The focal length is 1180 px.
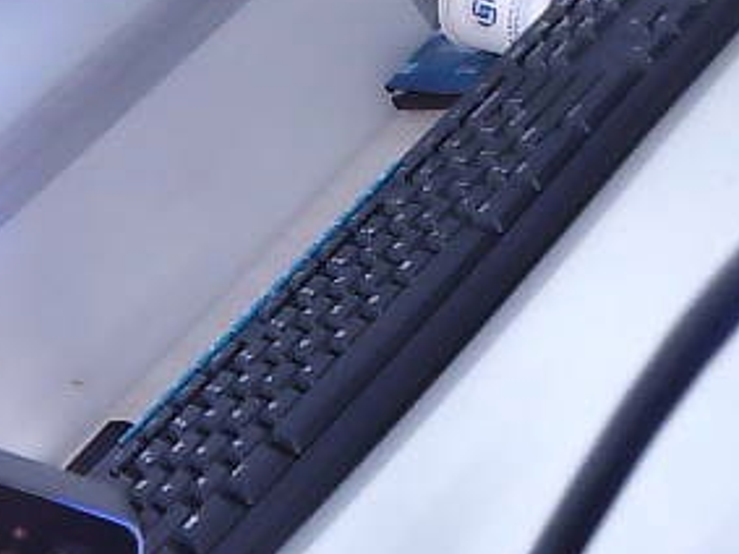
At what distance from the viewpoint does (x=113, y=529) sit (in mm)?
244

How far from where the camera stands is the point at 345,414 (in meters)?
0.435

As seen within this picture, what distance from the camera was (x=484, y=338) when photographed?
0.448 m

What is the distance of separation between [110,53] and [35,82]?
0.049m

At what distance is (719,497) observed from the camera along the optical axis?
0.304m

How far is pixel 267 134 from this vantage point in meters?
0.837

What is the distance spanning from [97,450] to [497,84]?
29.6 cm

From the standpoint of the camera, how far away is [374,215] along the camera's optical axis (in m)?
0.547

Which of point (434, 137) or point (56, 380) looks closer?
point (434, 137)

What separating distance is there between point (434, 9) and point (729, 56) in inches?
16.43

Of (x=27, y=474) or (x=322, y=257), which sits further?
(x=322, y=257)

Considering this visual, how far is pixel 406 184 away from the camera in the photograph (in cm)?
55.5

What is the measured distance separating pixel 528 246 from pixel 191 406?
160 millimetres

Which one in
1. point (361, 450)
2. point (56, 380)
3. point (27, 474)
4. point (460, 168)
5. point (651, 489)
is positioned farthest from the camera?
point (56, 380)

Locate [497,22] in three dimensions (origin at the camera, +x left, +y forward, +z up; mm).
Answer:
(-77, 719, 151)

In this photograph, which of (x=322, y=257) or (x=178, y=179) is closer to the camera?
(x=322, y=257)

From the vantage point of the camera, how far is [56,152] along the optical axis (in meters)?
0.775

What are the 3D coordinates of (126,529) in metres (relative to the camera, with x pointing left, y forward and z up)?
(0.048, 0.246, -0.051)

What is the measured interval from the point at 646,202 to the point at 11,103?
1.562 feet

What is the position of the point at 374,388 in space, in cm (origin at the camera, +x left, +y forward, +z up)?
(-0.2, 43.7, -4.0)

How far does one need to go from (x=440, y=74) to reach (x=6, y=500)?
614 mm

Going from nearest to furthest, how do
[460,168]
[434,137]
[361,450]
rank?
[361,450], [460,168], [434,137]

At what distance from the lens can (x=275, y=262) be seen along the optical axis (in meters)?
0.809
